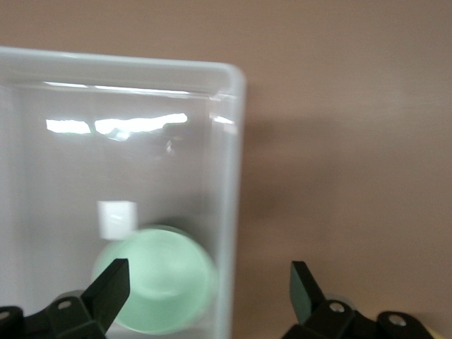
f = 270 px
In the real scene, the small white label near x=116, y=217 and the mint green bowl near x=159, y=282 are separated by 9.5 cm, point to point.
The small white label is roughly 4.5 cm across.
